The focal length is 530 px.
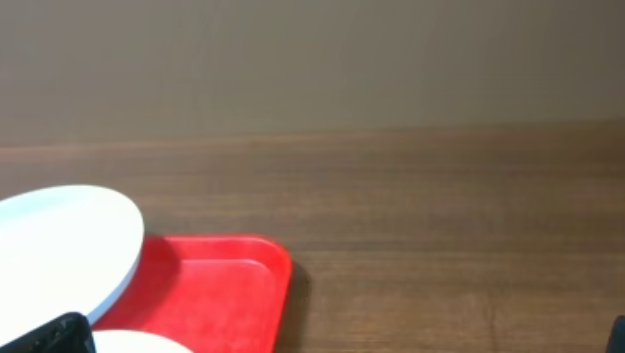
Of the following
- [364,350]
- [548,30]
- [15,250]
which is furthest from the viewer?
[548,30]

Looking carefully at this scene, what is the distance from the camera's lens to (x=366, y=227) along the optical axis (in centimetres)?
44.7

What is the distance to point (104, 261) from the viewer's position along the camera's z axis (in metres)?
0.42

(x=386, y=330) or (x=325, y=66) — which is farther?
(x=325, y=66)

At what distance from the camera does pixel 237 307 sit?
14.77 inches

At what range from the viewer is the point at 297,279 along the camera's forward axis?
0.40m

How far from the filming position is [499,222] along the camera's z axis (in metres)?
0.43

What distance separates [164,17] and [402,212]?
341mm

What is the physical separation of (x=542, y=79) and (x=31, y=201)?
518mm

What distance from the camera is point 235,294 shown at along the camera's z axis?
387mm

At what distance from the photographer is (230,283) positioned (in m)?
0.40

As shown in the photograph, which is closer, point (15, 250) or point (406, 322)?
point (406, 322)

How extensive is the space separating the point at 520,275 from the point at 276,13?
36.5 cm

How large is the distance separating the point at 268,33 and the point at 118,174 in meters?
0.22

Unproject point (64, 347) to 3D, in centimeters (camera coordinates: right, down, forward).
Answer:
(-4.0, 2.7, 9.0)

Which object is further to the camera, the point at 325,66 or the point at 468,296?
the point at 325,66

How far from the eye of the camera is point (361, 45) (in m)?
0.57

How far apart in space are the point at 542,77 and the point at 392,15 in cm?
18.0

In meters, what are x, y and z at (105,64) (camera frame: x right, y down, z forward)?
(-0.237, -0.130, 0.625)

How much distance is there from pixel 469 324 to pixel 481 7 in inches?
13.54

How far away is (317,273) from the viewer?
40.3 cm

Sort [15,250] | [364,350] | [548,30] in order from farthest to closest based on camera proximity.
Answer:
[548,30] > [15,250] > [364,350]

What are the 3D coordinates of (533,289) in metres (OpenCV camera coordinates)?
(0.153, 0.078, 0.360)
